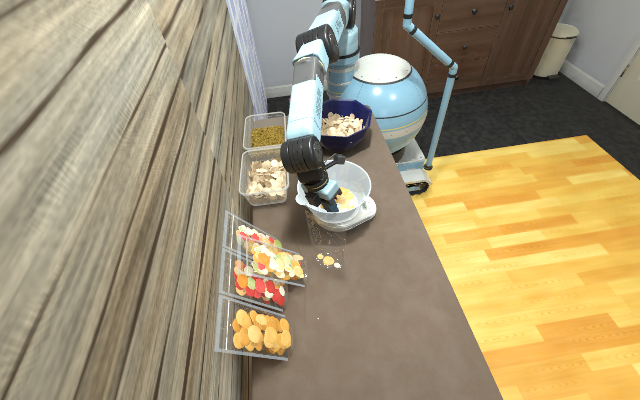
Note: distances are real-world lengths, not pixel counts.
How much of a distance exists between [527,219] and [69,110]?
2.043 m

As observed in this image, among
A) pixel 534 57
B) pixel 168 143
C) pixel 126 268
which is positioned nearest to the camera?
pixel 126 268

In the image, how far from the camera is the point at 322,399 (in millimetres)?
640

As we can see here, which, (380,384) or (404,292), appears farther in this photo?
(404,292)

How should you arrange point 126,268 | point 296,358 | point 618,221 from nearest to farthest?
point 126,268, point 296,358, point 618,221

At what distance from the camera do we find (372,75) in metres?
1.469

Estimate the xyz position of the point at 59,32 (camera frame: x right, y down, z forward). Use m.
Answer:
(-0.247, -0.159, 0.293)

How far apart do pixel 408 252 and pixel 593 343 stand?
3.713 feet

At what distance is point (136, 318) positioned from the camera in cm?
34.5

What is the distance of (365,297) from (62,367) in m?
0.633

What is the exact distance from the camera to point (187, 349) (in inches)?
17.99

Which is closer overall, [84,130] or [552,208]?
[84,130]

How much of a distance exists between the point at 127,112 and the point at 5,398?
31.0 cm

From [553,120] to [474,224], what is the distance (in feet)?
4.185

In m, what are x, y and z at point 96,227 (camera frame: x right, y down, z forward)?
(-0.219, 0.027, 0.303)

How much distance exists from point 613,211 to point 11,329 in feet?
7.946

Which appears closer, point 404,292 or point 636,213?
point 404,292

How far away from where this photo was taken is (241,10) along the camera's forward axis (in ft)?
6.243

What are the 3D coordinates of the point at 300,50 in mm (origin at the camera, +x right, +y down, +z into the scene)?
(-57, -435, 899)

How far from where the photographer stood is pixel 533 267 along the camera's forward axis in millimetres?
1562

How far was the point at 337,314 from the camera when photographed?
0.754 m

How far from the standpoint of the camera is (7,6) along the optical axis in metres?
0.241

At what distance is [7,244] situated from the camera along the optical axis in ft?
0.697
